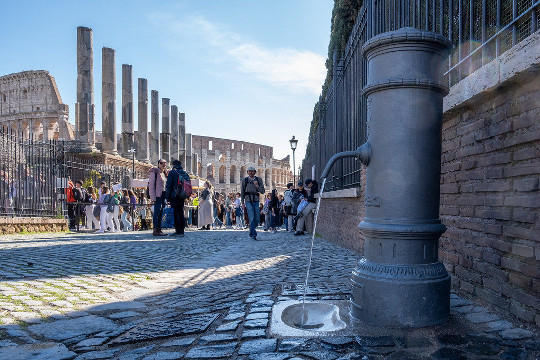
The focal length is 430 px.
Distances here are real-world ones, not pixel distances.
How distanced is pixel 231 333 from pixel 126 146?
23.7 m

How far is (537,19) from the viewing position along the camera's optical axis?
248 centimetres

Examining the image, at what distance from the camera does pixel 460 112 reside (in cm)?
311

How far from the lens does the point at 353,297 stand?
257 centimetres

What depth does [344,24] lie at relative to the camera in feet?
26.6

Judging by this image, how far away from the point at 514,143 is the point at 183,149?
35.5 metres

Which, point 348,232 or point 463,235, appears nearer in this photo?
point 463,235

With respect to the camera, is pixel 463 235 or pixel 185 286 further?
pixel 185 286

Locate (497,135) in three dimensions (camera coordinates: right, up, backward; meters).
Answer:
(1.39, 0.27, -2.62)

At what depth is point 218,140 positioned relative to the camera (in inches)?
2111

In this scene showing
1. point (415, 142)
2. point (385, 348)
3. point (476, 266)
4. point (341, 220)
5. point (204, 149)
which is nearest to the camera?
point (385, 348)

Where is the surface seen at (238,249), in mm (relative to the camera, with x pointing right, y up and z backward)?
(-578, -1282, -7902)

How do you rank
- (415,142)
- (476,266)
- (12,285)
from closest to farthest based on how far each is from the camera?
(415,142), (476,266), (12,285)

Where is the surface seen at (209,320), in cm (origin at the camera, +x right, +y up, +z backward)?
(-38, -88, -267)

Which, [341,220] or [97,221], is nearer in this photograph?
[341,220]

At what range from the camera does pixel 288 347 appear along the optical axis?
6.79ft

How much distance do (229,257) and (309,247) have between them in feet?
4.58

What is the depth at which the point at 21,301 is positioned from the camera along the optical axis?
3.34m

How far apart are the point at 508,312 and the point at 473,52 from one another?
1.79 m

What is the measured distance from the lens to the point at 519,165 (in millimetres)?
2406

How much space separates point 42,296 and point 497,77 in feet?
12.2

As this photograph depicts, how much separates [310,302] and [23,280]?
9.75 feet

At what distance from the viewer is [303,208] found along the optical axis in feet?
31.6
